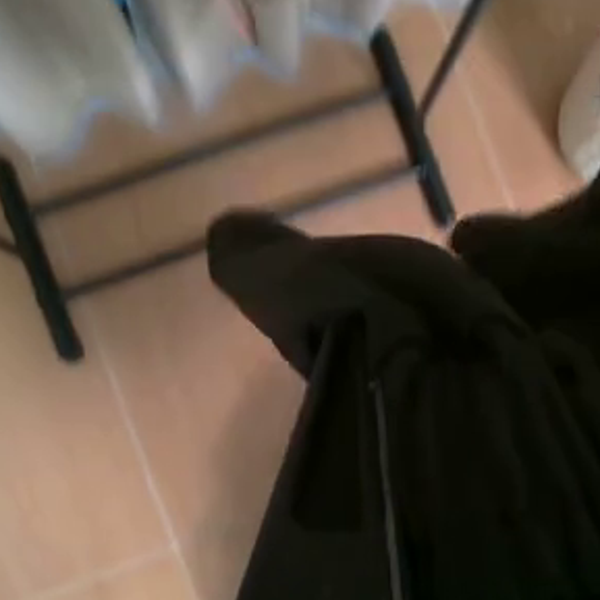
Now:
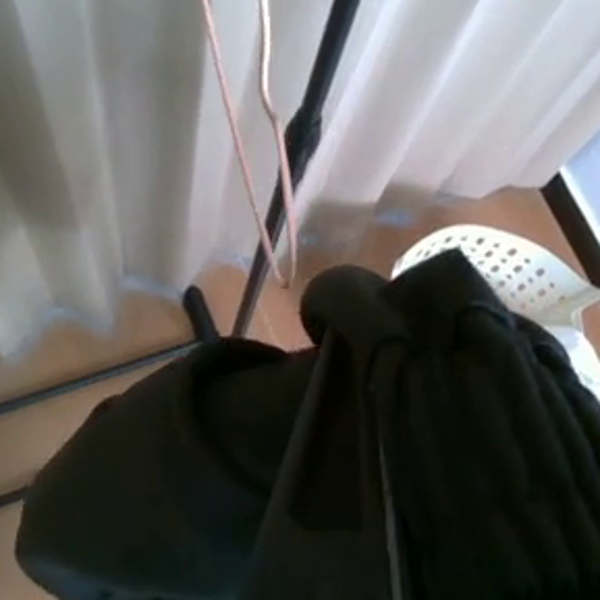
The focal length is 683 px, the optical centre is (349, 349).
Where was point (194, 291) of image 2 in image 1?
[382, 33]
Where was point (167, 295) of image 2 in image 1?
[353, 37]
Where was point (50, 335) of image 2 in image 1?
[238, 80]
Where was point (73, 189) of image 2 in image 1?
out of view
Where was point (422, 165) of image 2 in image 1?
out of view
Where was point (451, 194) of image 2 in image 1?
out of view
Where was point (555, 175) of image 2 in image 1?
out of view
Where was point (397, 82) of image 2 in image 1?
out of view
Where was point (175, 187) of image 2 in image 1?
out of view
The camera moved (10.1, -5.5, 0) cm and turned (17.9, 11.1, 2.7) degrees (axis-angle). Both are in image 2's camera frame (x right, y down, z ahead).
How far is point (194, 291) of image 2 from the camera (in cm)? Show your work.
In image 1: (382, 33)
Lens distortion: small
Corrected for the turn = (382, 33) rotated by (-17.9, -11.1, -2.7) degrees = (242, 266)
Parallax in x = 242 - 194 = 48 px
Pixels from centre = 242 - 349 = -107 px
Depth = (focal length * move right - pixels from centre * move ahead) / parallax = (683 * 10.1 - (-107) * 0) / 48 = (6898.3 - 0) / 48 = 6898.3 / 48 = 143.7 cm
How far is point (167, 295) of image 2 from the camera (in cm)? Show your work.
In image 1: (353, 37)
Lens distortion: small
Corrected for the turn = (353, 37) rotated by (-17.9, -11.1, -2.7) degrees = (215, 270)
Parallax in x = 215 - 167 = 48 px
Pixels from centre = 215 - 349 = -134 px
Depth = (focal length * move right - pixels from centre * move ahead) / parallax = (683 * 10.1 - (-134) * 0) / 48 = (6898.3 - 0) / 48 = 6898.3 / 48 = 143.7 cm
